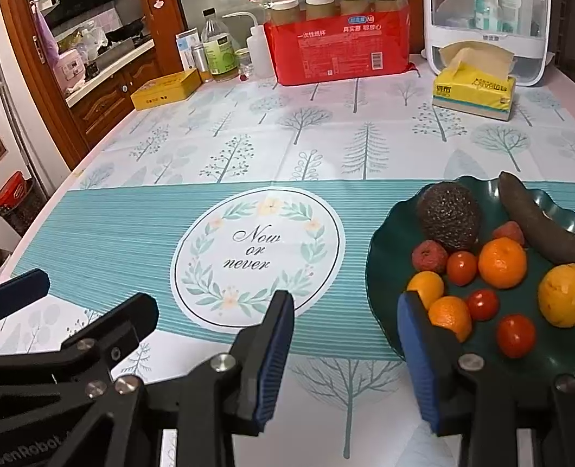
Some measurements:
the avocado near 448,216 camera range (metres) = 0.264
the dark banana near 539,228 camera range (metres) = 0.249
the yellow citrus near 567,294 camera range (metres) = 0.184
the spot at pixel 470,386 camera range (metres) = 0.068
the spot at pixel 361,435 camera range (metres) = 0.213
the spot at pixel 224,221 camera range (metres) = 0.411
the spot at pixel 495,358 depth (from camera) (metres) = 0.210
